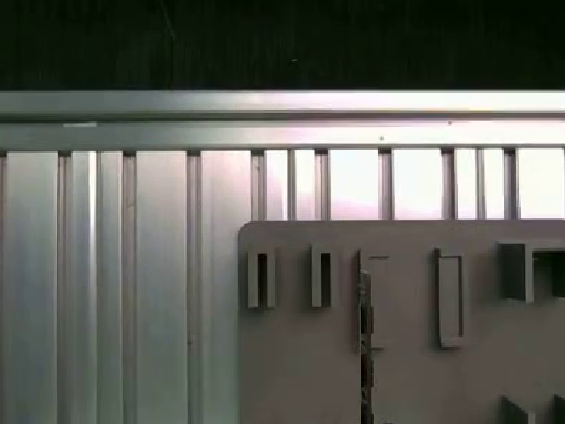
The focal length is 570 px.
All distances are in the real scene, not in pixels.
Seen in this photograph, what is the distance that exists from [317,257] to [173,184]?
102mm

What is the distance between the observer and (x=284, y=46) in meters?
1.145

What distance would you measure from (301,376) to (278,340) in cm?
2.5

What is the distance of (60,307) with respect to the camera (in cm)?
35.2

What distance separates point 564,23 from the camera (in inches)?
44.14

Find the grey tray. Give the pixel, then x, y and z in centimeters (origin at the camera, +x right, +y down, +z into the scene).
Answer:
(475, 363), at (11.7, 9.2, 33.1)

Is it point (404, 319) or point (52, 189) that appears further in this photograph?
point (52, 189)

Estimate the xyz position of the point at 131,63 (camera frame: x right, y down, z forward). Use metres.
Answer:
(-0.298, -0.296, 1.161)

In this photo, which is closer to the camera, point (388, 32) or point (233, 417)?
point (233, 417)

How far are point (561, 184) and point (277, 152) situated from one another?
0.179 metres

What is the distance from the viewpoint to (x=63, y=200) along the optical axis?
356mm

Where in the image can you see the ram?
(364, 349)

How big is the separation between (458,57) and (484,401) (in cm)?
93.6

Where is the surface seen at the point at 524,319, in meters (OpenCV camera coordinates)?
(0.148, 0.065, 0.331)

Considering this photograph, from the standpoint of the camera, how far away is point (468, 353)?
33.1 cm

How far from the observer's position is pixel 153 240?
35.1 cm

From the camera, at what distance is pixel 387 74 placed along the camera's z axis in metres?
1.131

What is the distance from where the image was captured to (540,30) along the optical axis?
1123mm

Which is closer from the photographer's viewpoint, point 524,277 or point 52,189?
point 524,277
